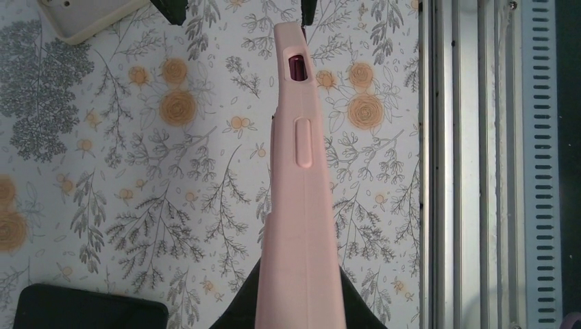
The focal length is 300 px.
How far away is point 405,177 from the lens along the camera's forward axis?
32.2 centimetres

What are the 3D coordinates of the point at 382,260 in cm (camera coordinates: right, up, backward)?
(9.8, -10.4, -31.8)

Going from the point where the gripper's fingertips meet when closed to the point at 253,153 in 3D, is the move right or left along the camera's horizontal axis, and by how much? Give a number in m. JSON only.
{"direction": "left", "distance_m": 0.043}

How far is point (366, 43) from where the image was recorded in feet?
1.074

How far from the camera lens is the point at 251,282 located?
0.233 ft

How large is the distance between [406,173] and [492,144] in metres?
0.101

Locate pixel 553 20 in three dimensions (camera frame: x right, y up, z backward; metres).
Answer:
(0.294, 0.160, -0.330)

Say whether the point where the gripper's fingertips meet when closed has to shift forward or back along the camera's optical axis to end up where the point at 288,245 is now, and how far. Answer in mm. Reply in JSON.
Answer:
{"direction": "back", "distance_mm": 37}

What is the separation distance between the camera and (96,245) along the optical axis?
0.309 meters

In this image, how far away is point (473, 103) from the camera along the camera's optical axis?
32.6 cm

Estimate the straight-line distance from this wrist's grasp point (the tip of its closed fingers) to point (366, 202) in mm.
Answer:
238

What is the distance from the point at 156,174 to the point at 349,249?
221mm

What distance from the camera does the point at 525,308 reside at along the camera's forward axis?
0.315 meters

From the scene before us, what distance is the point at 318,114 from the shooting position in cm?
8.2

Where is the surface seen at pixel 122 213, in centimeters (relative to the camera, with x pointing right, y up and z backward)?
(-17.9, -5.3, -31.1)

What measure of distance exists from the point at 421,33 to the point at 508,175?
7.18 inches

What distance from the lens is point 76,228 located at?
0.309m

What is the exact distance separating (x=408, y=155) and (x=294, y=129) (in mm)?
277

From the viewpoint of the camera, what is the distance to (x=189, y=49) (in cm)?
32.1

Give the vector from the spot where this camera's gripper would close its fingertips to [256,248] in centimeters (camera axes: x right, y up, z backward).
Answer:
(-3.9, -5.5, -21.9)

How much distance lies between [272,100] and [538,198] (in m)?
0.309

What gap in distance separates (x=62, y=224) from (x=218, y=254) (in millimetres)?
167
